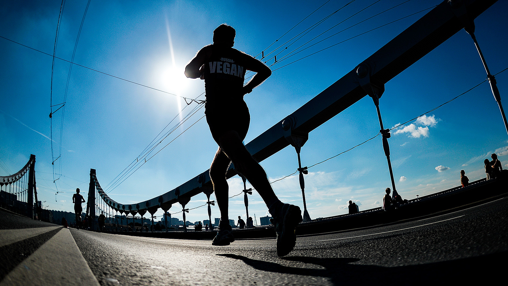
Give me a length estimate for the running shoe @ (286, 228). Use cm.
25 cm.

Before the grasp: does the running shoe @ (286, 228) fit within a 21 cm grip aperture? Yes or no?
Yes.

